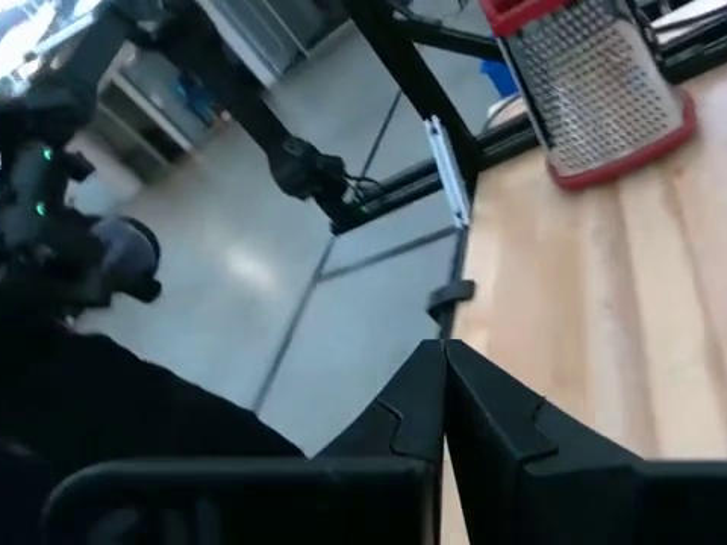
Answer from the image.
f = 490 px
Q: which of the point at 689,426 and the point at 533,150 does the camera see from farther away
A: Between the point at 533,150 and the point at 689,426, the one that lies farther from the camera is the point at 533,150.
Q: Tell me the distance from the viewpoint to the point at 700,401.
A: Judging by eye, the point at 700,401 is 312 millimetres from the camera.
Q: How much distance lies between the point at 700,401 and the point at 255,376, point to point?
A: A string stretched from the point at 700,401 to the point at 255,376 would measure 2580 millimetres.
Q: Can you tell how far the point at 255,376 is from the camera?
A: The depth of the point at 255,376 is 2713 millimetres.
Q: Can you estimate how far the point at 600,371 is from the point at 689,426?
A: From the point at 689,426 to the point at 600,371 it is 77 millimetres.
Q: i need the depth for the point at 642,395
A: The depth at the point at 642,395 is 340 millimetres.
